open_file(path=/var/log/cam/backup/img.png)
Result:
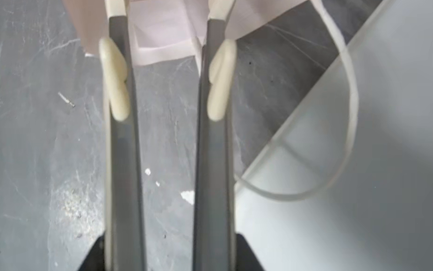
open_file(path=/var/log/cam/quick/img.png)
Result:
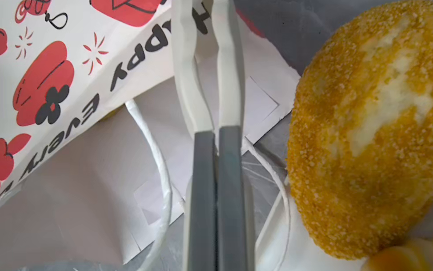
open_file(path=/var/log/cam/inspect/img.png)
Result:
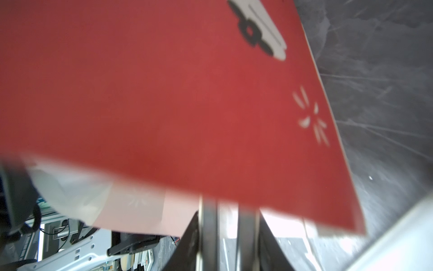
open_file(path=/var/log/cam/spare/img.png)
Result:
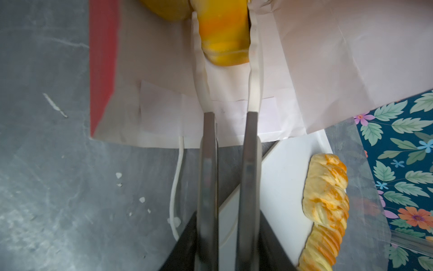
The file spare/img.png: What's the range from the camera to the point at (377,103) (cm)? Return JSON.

{"answer_cm": 13.5}

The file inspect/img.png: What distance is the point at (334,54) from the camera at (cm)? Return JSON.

{"answer_cm": 15.0}

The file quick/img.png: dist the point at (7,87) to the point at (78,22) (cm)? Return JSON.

{"answer_cm": 7.3}

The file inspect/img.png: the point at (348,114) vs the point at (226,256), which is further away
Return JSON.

{"answer": "point at (226,256)"}

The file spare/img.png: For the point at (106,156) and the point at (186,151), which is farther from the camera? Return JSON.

{"answer": "point at (186,151)"}

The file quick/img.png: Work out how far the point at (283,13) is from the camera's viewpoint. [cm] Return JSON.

{"answer_cm": 29.9}

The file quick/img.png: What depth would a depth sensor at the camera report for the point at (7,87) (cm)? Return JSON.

{"answer_cm": 21.8}

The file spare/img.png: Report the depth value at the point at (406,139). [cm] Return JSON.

{"answer_cm": 42.9}

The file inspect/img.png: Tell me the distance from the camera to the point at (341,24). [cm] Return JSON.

{"answer_cm": 14.6}

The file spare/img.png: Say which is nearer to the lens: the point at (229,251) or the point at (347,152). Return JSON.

{"answer": "point at (229,251)"}

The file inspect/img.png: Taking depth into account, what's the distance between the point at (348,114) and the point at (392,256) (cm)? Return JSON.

{"answer_cm": 10.7}

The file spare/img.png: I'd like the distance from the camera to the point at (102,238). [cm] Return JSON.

{"answer_cm": 11.4}

